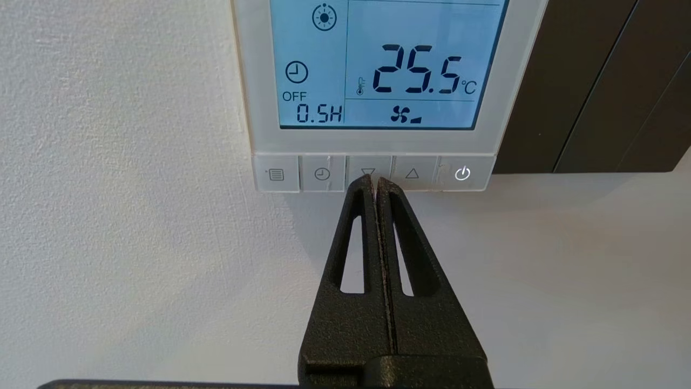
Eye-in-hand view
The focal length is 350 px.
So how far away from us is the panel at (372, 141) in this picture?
11.2 cm

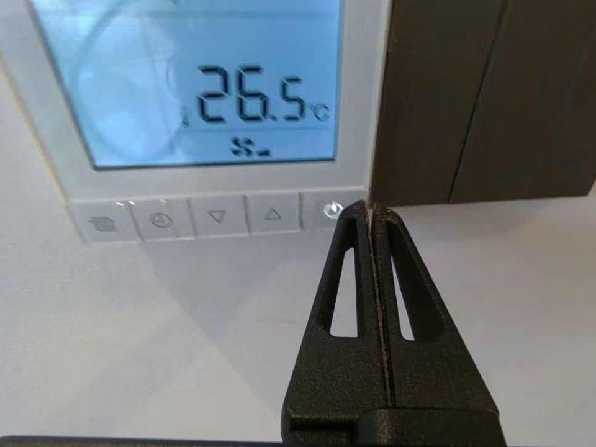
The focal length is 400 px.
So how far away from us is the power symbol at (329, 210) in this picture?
11.8 cm

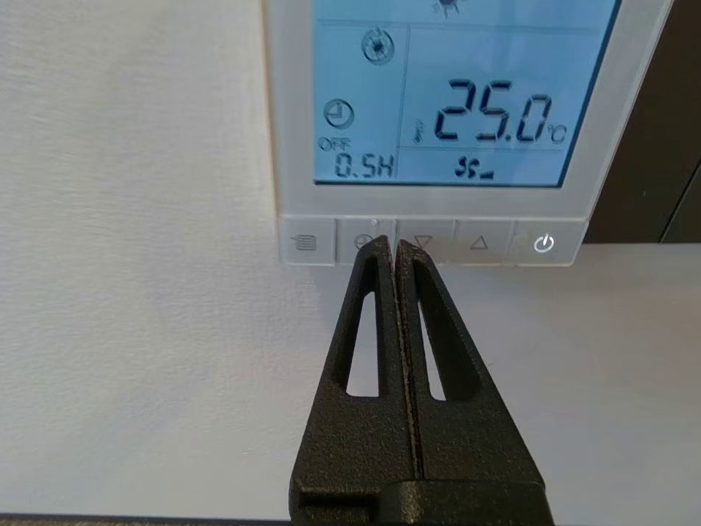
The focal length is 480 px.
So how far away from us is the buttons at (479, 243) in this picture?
12.5 cm

